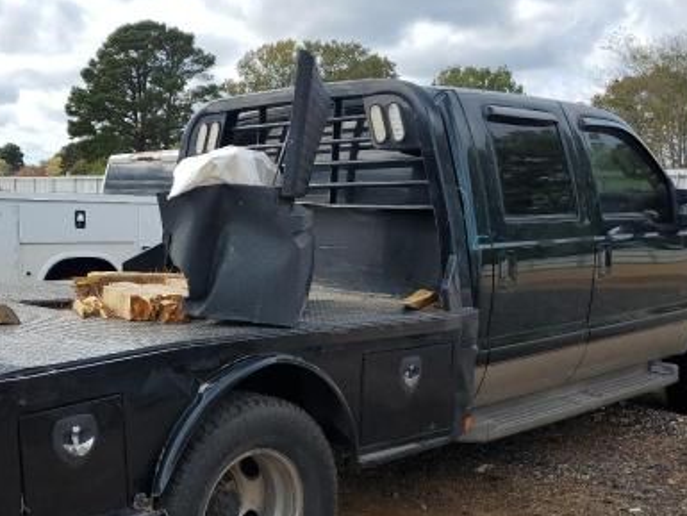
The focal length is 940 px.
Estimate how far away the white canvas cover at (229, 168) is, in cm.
345.3
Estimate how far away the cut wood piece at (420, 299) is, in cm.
427.0
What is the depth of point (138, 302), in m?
3.686
